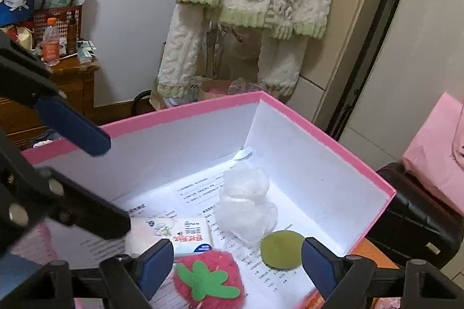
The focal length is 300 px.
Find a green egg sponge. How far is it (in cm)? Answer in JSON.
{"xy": [281, 247], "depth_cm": 29.4}
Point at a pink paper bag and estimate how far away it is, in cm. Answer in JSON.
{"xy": [463, 162], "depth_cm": 64.9}
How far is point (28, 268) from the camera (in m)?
0.225
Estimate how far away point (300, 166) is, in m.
0.357
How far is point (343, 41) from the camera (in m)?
1.001
